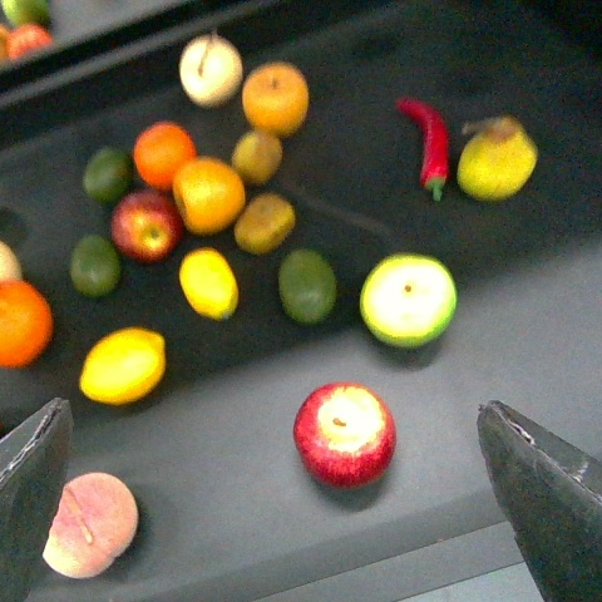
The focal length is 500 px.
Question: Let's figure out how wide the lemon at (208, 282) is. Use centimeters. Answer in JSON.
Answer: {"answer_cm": 6.0}

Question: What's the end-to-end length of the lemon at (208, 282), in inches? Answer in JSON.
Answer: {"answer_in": 3.4}

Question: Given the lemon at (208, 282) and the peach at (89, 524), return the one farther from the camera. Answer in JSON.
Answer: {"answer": "lemon"}

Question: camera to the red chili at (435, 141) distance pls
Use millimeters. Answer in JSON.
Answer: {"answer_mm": 614}

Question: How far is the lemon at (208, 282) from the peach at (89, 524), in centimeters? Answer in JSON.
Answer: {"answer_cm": 26.2}

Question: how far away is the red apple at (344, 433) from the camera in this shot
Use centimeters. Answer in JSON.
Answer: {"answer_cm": 40.8}

